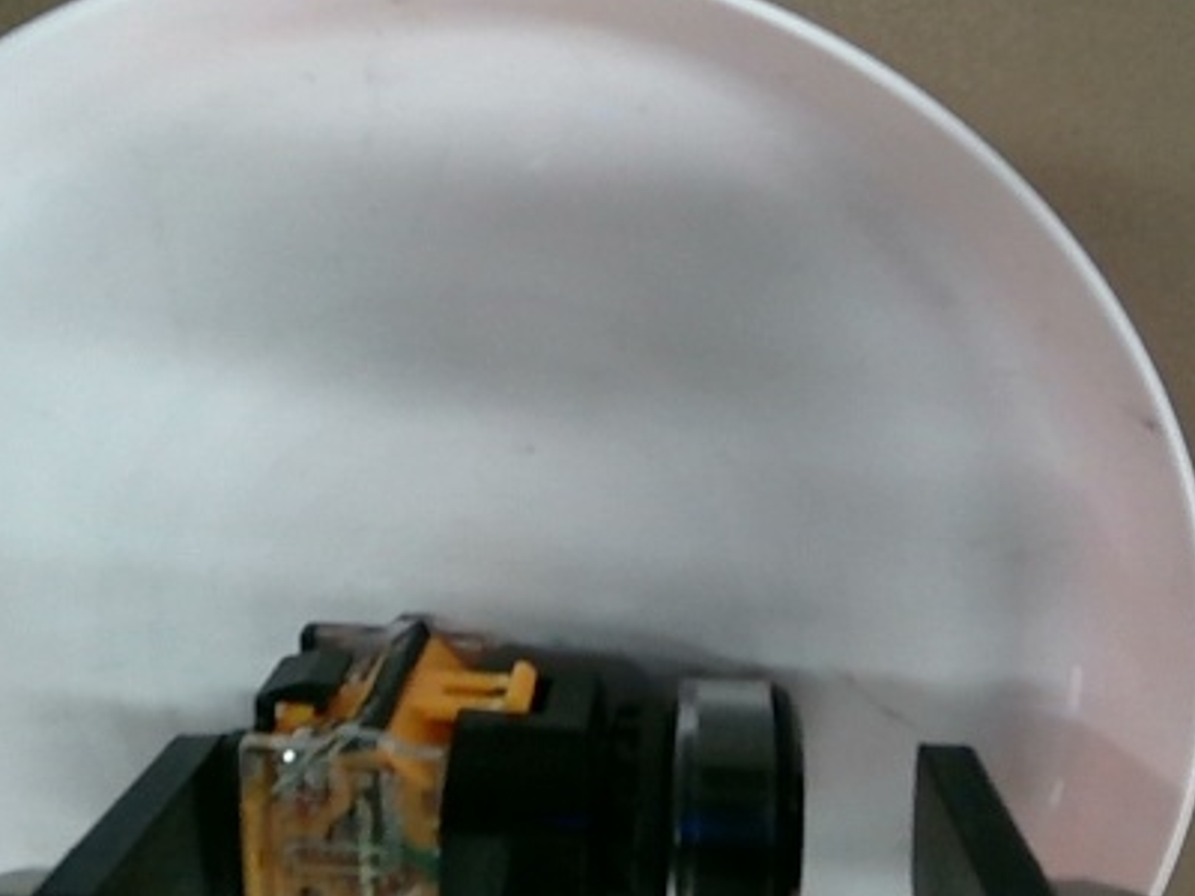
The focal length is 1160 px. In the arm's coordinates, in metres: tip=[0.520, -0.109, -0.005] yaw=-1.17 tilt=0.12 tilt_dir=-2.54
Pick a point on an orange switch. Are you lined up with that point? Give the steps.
Orange switch: at (482, 819)
Where the gripper would land: (585, 772)
Gap right in the image: about -0.010 m
Gap up in the image: about 0.014 m (measured in the arm's xy plane; from this camera angle, the point appears below the landing spot)
Image right, in the arm's axes = (cos(yaw), sin(yaw)) = (cos(-1.17), sin(-1.17)) = (0.390, -0.921)
Image up, in the arm's axes = (-sin(yaw), cos(yaw)) = (0.921, 0.390)
Move = gap right * image right + gap up * image up = -0.010 * (0.390, -0.921) + 0.014 * (0.921, 0.390) = (0.009, 0.015) m
Target = tip + move = (0.520, -0.109) + (0.009, 0.015) = (0.529, -0.094) m
Length of the move = sqrt(0.009^2 + 0.015^2) = 0.017 m
Lined up (within 0.02 m)? 0.017 < 0.02, so yes
